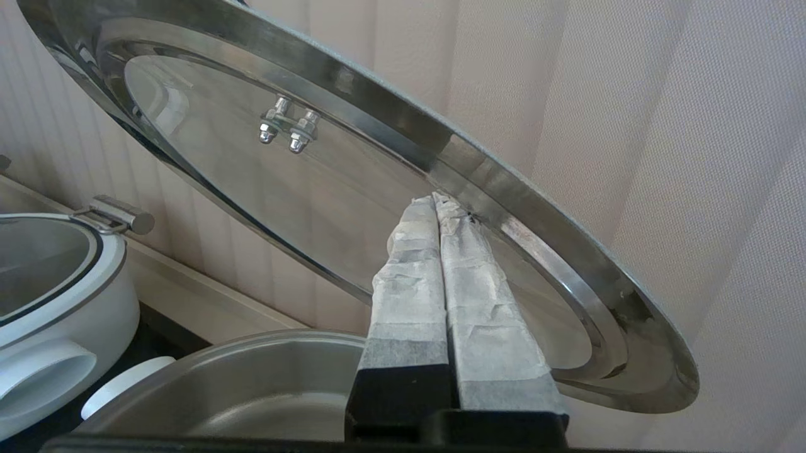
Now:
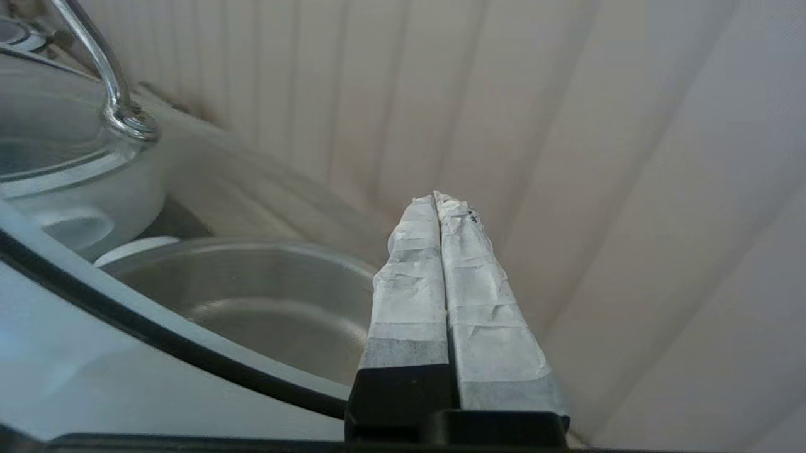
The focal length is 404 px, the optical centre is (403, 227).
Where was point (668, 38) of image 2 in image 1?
[601, 108]
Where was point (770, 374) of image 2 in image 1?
[752, 369]
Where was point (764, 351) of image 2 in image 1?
[742, 351]
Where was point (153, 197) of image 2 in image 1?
[126, 318]
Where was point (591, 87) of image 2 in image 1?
[545, 153]
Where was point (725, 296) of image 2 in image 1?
[698, 309]
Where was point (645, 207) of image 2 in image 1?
[614, 246]
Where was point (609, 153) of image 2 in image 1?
[572, 205]
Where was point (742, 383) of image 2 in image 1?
[732, 382]
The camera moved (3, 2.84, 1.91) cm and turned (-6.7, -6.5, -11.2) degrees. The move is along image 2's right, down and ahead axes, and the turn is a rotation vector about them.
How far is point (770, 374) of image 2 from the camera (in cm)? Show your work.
Match in image 1: (752, 369)
Lens distortion: too large to triangulate
Estimated depth ≈ 25.4 cm
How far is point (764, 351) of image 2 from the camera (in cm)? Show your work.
Match in image 1: (742, 351)
Lens distortion: too large to triangulate
Estimated depth ≈ 25.2 cm
